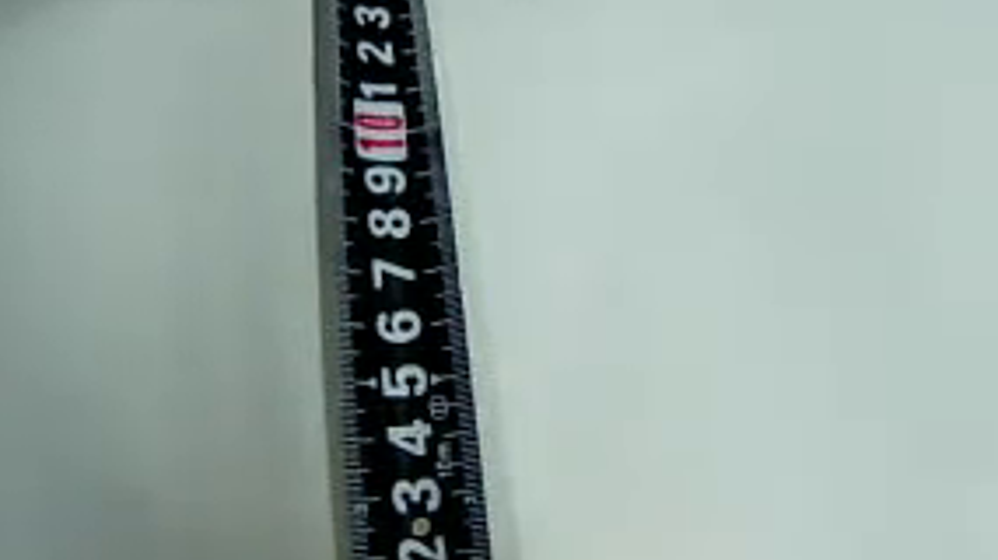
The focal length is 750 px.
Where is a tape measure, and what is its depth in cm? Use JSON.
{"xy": [400, 390], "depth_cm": 12.8}
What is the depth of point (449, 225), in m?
0.14
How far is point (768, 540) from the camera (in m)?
0.13
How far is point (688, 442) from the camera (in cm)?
13.5
